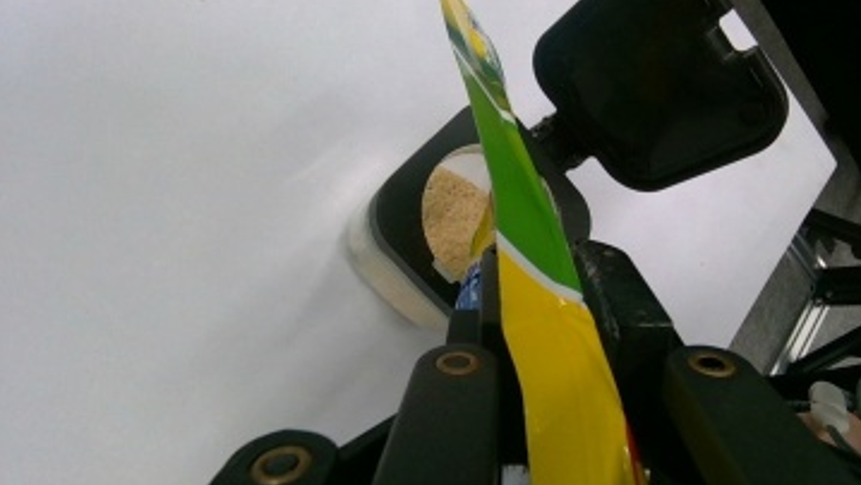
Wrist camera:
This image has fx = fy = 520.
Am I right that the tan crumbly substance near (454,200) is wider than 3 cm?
Nope
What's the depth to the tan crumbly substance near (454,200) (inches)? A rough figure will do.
8
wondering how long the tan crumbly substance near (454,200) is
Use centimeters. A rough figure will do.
3
